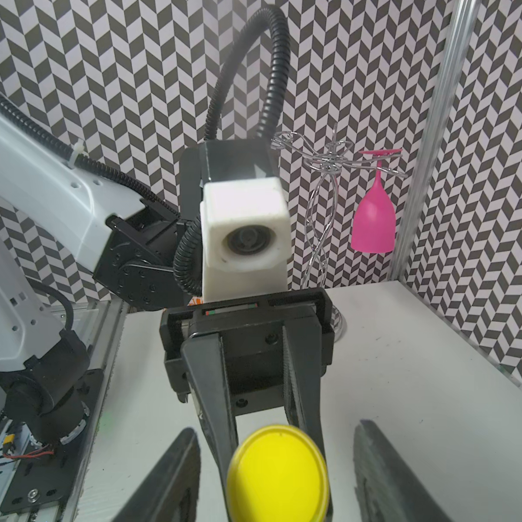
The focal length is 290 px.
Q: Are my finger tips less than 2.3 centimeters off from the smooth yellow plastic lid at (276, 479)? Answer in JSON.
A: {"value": true}
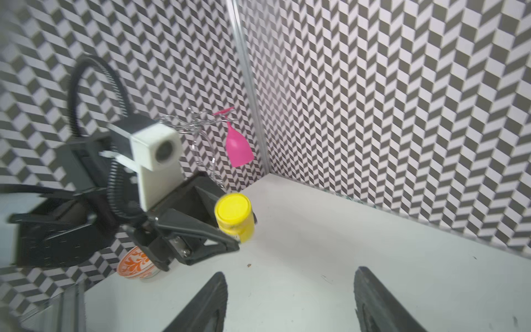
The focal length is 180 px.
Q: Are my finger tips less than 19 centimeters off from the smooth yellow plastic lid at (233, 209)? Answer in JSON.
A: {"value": true}
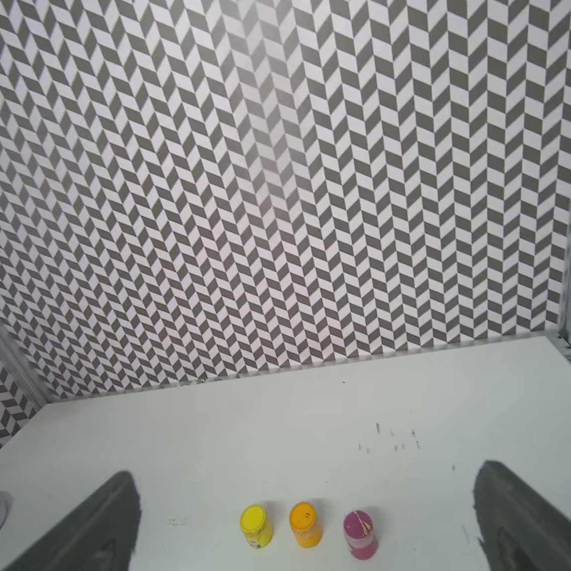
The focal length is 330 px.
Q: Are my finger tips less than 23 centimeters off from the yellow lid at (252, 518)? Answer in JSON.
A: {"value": false}
